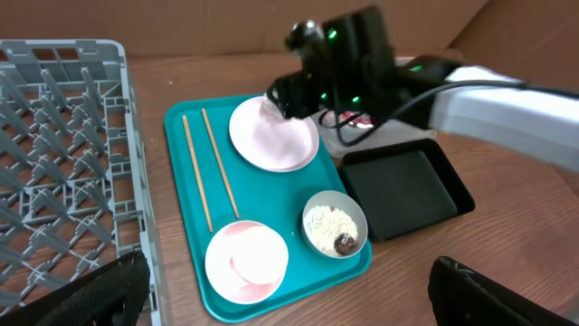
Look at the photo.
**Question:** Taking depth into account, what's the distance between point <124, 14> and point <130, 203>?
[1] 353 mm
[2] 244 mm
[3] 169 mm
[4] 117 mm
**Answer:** [1] 353 mm

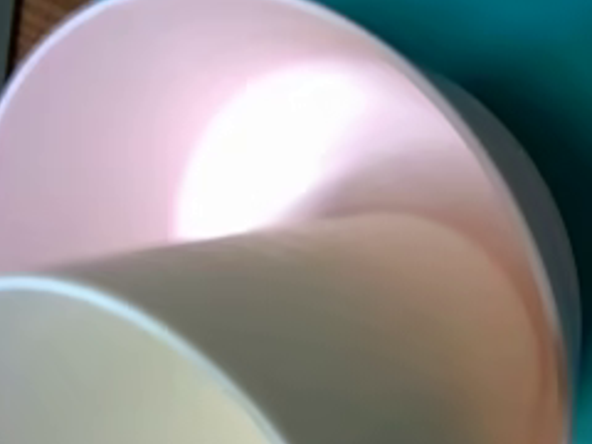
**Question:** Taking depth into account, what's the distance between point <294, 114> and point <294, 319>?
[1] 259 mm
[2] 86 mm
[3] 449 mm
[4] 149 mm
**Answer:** [2] 86 mm

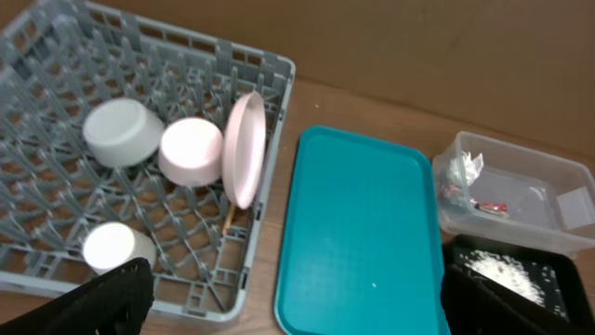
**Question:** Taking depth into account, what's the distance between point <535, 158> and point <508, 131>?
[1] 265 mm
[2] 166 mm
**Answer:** [2] 166 mm

